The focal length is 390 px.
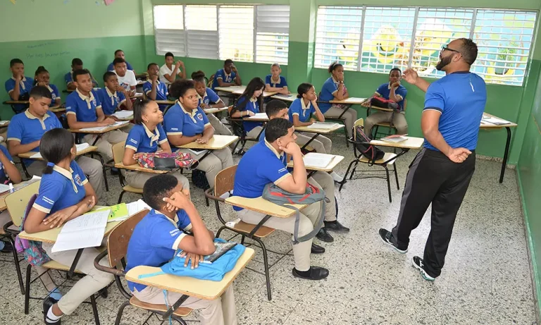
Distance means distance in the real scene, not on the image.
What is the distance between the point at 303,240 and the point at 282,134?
726 millimetres

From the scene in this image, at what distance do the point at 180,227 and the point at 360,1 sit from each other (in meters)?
5.21

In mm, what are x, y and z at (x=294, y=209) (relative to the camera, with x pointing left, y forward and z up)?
(-151, 2422, -289)

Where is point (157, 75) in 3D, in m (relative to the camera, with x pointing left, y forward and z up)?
(1.90, 6.53, 1.45)

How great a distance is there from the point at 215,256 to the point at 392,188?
314 cm

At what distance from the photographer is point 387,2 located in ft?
19.5

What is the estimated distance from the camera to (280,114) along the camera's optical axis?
3.71 metres

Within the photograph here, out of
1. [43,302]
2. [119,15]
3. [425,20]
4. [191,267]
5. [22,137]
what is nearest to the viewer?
[191,267]

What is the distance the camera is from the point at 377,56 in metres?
6.30

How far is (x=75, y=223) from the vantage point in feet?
7.20

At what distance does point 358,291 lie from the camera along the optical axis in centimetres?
271

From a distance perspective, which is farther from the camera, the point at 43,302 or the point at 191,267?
the point at 43,302

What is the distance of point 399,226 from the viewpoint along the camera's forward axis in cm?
300

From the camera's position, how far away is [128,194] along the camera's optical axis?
429cm

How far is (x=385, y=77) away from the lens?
6.23 m

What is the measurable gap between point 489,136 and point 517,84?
0.80 metres

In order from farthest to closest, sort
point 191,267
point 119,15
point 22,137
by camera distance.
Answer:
point 119,15
point 22,137
point 191,267

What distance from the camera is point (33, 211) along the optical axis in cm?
212

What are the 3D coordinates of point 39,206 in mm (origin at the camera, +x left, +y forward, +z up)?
(1266, 2129, -243)

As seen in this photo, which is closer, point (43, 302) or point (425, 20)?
point (43, 302)

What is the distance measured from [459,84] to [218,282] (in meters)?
1.81

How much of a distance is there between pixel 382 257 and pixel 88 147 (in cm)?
274

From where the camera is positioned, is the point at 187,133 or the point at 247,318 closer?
the point at 247,318
